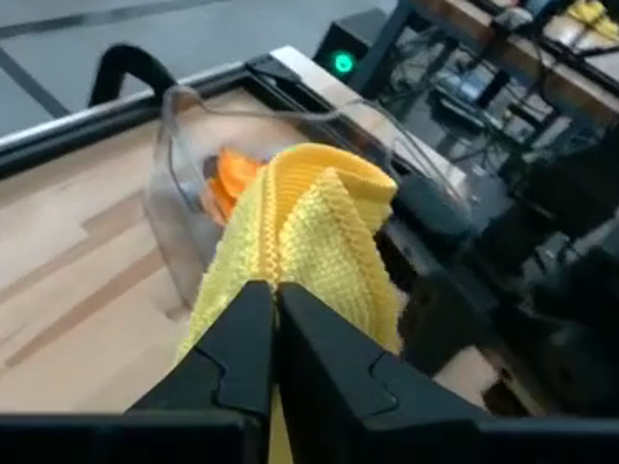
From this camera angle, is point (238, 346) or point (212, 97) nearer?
point (238, 346)

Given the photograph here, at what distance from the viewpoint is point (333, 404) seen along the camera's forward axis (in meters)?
0.068

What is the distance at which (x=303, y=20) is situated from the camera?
3267 mm

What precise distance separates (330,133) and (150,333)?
369mm

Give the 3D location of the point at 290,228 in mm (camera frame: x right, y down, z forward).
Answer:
(-5, -1, 128)

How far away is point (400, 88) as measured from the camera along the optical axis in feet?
8.336

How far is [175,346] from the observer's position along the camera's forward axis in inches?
14.95

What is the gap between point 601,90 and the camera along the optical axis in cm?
138.9

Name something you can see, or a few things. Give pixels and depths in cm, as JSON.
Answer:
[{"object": "yellow towel", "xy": [316, 236], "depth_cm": 13.0}]

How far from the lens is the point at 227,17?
2815 millimetres

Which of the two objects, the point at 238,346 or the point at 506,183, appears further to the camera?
the point at 506,183

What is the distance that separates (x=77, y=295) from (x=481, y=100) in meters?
2.778

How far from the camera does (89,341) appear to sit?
0.349 m

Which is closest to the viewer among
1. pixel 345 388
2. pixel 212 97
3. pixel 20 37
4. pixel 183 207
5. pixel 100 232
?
pixel 345 388

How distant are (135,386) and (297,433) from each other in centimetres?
29.1

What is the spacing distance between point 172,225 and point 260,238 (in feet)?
1.156

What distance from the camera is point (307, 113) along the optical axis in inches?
25.94

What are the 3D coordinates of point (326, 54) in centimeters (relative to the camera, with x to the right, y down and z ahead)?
(6.2, -69.4, 210.8)
